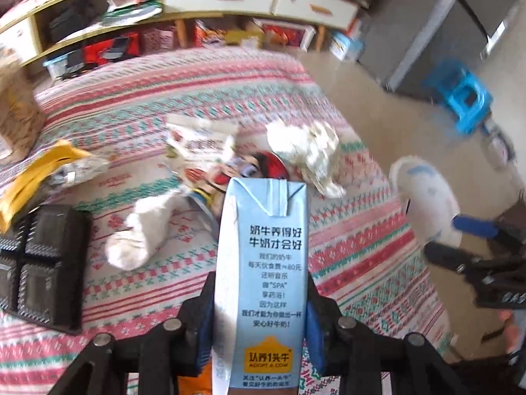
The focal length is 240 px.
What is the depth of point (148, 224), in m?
0.169
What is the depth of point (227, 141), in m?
0.238
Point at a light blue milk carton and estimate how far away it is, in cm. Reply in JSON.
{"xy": [261, 285], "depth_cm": 9.2}
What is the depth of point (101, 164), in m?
0.183
